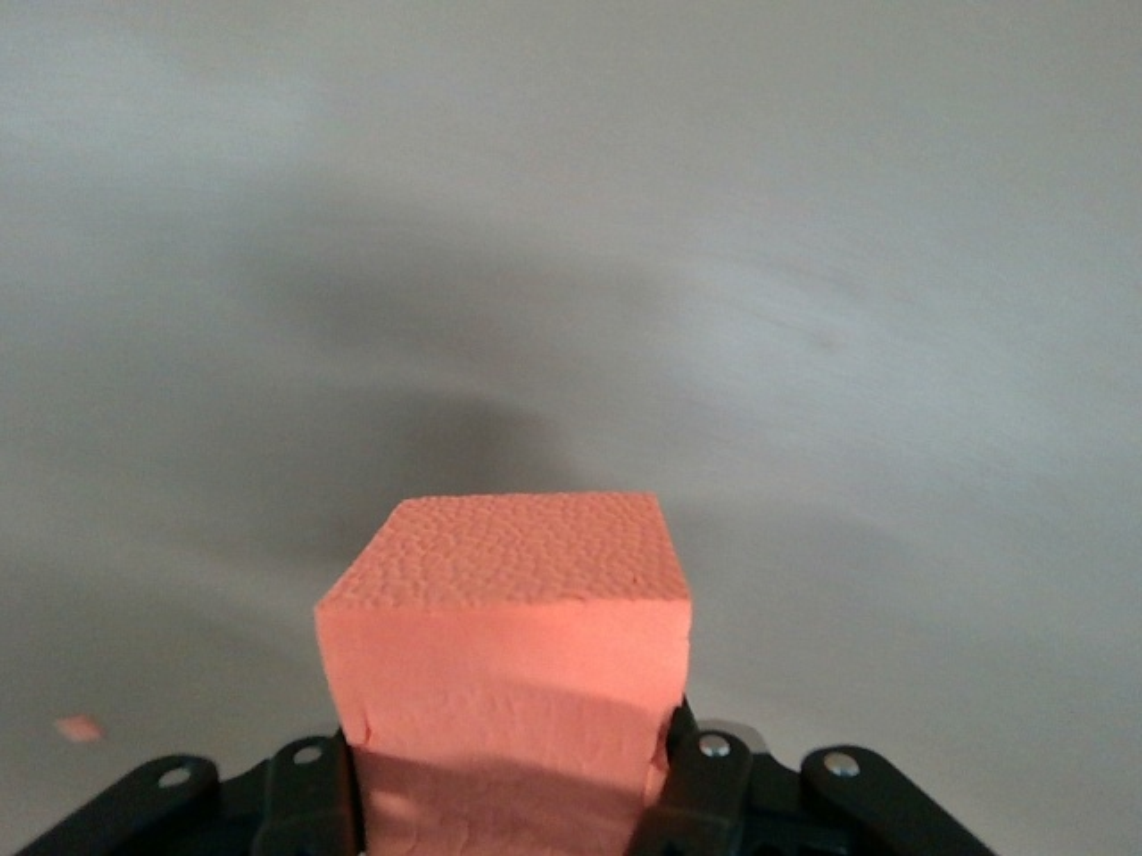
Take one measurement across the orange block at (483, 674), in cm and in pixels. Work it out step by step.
Real size ≈ 5.6 cm
Edge pixels: (327, 674), (684, 674)
Size in pixels = 684 - 327 = 357 px
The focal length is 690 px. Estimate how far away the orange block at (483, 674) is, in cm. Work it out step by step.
Depth = focal length * real size / size in pixels = 690 * 5.6 / 357 = 10.8 cm
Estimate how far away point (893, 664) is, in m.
0.265
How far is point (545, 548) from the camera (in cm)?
12.3
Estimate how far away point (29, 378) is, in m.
0.267
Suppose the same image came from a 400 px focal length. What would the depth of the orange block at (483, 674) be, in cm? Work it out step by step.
Depth = focal length * real size / size in pixels = 400 * 5.6 / 357 = 6.3 cm
